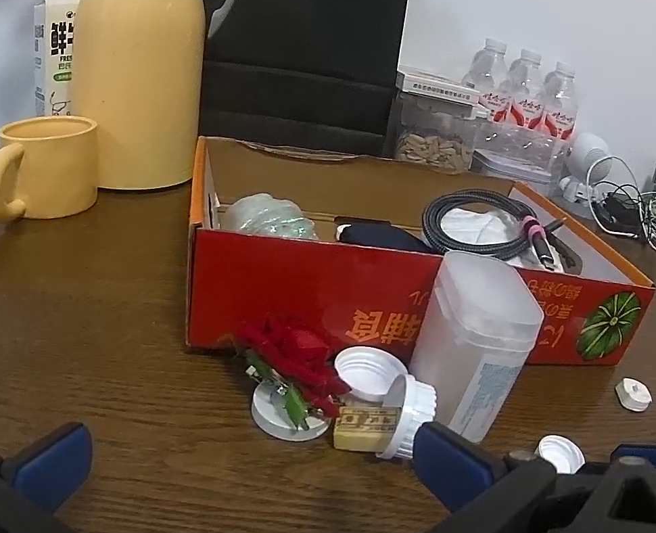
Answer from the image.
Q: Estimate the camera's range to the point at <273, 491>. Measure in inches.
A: It's 8.0in away.
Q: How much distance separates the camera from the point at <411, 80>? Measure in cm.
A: The camera is 56.3cm from the point at <411, 80>.
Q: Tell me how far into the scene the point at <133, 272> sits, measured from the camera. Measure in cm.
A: 34.7cm or so.
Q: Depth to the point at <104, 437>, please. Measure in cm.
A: That's 20.9cm.
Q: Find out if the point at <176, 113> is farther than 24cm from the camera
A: Yep
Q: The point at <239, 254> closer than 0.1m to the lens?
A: Nope
